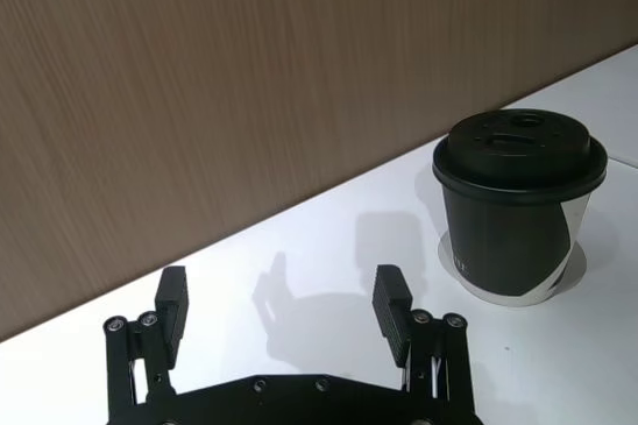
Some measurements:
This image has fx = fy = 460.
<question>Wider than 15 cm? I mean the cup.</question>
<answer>no</answer>
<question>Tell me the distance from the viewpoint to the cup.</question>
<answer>23.3 cm</answer>
